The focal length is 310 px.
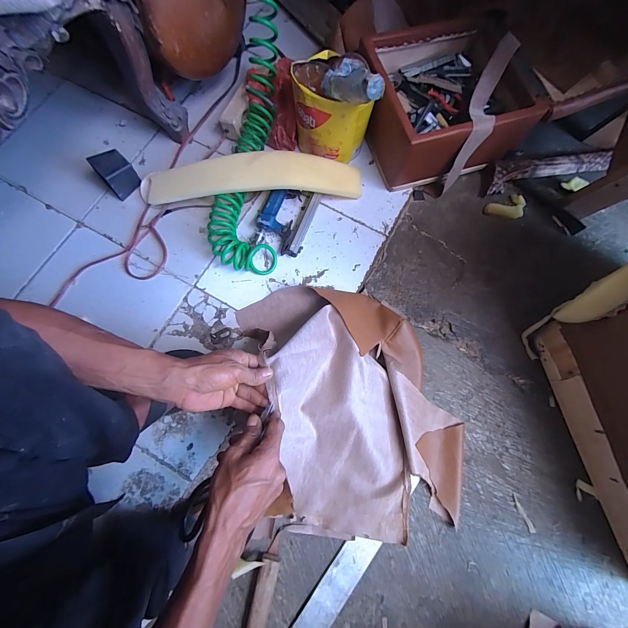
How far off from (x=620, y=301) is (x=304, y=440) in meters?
0.507

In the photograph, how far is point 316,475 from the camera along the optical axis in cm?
54.5

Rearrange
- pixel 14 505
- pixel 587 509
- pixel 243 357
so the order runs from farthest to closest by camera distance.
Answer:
pixel 587 509 → pixel 243 357 → pixel 14 505

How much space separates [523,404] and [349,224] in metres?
0.488

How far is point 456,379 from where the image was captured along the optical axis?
594 millimetres

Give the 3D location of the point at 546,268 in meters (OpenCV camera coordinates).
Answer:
(0.475, -0.092, 0.634)

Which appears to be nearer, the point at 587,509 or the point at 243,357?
the point at 243,357

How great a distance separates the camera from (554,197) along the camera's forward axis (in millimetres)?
697

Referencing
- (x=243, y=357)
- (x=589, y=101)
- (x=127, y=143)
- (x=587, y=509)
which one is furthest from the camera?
(x=127, y=143)

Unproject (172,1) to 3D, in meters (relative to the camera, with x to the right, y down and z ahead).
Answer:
(-0.226, -0.497, 0.494)

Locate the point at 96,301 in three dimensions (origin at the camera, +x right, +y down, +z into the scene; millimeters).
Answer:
(-432, -24, 617)

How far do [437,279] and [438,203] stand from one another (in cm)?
18.5

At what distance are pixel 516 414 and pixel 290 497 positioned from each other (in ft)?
1.421

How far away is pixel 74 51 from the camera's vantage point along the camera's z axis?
2.246 ft

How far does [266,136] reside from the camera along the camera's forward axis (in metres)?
0.679

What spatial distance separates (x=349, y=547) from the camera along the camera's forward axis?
0.511 metres

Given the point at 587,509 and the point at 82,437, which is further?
the point at 587,509

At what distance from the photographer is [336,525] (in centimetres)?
52.1

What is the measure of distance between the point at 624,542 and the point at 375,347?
0.492m

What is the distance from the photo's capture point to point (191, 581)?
29.2cm

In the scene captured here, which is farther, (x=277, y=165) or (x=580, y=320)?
(x=277, y=165)

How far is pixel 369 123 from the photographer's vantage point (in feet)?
2.129

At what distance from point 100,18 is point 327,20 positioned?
0.496 m
